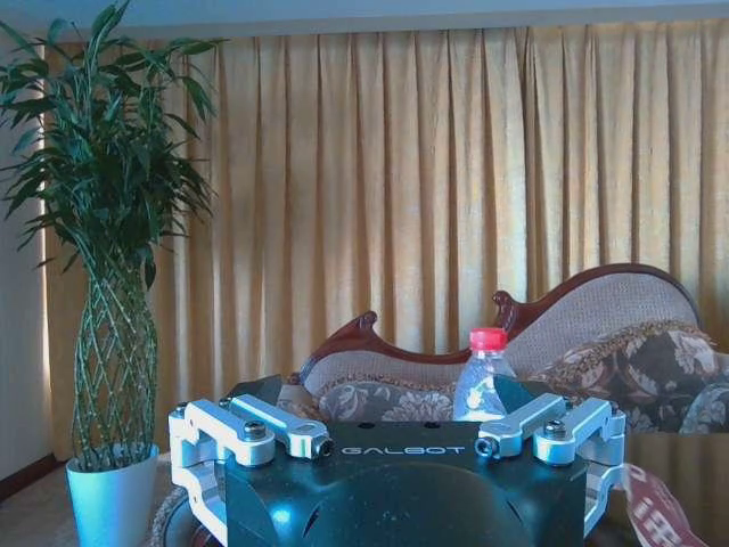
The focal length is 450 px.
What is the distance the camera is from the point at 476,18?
2255mm

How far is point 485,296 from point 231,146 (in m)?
1.60

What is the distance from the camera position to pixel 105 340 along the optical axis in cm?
173.7

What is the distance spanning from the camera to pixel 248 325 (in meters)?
2.48

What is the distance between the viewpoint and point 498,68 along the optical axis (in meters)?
2.37

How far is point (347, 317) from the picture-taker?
241.3cm

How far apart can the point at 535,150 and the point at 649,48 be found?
0.81 metres

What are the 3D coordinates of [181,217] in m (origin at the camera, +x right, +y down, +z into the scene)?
(-1.018, -0.346, 2.471)

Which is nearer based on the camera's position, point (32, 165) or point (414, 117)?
point (32, 165)

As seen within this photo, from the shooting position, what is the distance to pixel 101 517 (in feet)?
5.52

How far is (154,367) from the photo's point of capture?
188.9cm

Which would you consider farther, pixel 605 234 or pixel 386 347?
pixel 605 234

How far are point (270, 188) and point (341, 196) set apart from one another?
39.1cm

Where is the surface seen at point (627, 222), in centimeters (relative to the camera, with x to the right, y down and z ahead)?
(140.9, -30.7, 240.4)

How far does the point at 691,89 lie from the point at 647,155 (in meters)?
0.42

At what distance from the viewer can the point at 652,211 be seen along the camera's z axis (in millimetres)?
2394

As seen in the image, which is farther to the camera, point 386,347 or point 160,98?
point 160,98

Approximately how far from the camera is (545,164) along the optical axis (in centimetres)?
240.3

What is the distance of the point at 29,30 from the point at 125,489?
2.24 meters

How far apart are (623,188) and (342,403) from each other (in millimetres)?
1922

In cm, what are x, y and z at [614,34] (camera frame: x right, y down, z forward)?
(133.6, -131.7, 238.8)
